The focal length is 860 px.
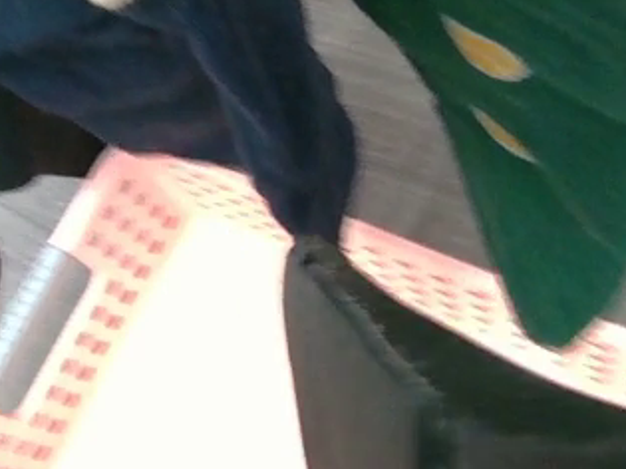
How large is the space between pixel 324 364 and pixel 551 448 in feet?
0.232

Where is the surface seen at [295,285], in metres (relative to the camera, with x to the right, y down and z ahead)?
(-0.003, 0.008, 0.143)

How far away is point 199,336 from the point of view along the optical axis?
441 mm

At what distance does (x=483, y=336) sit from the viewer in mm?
402

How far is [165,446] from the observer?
1.402ft

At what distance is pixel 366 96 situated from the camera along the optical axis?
18.32 inches

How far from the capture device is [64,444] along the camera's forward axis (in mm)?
436

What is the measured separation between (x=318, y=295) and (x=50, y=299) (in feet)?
0.936

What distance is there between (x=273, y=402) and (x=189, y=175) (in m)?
0.115

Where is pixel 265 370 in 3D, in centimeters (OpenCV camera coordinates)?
(-2.5, 6.5, 42.7)

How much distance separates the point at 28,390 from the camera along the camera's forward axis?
39.7cm

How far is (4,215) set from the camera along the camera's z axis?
502mm

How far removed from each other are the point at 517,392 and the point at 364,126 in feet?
1.249

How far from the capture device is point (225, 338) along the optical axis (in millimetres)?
437

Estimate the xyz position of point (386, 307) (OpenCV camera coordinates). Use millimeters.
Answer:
(8, 9, 111)

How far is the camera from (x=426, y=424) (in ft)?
0.281
